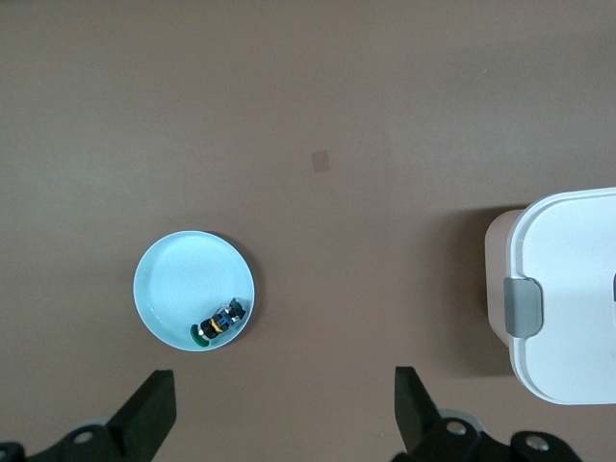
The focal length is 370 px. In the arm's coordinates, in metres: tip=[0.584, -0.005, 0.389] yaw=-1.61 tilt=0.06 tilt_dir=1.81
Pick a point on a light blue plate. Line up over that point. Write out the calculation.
Light blue plate: pixel (191, 273)
Going straight down, the gripper lands at: (319, 248)
Error right in the image: about -0.199 m
Error up in the image: about -0.037 m
Image right, in the arm's axes = (cos(yaw), sin(yaw)) = (cos(-1.61), sin(-1.61)) = (-0.039, -0.999)
Image up, in the arm's axes = (-sin(yaw), cos(yaw)) = (0.999, -0.039)
Move = error right * image right + error up * image up = -0.199 * (-0.039, -0.999) + (-0.037) * (0.999, -0.039) = (-0.029, 0.200) m
Target = tip + move = (0.584, -0.005) + (-0.029, 0.200) = (0.555, 0.195) m
Distance to move = sqrt((-0.029)^2 + 0.200^2) = 0.202 m
Lined up before the move (within 0.02 m)? 0.202 >= 0.02, so no
